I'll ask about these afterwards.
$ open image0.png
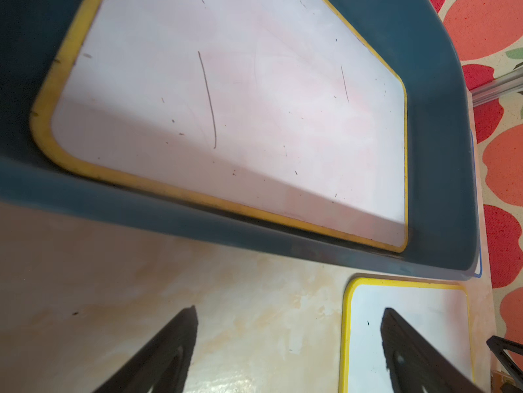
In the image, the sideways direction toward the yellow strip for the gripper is left.
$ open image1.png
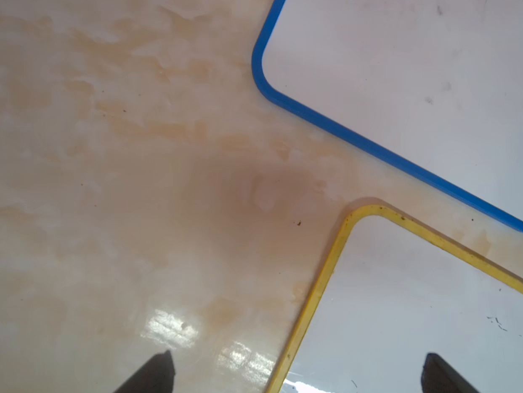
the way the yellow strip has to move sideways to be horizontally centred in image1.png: left.
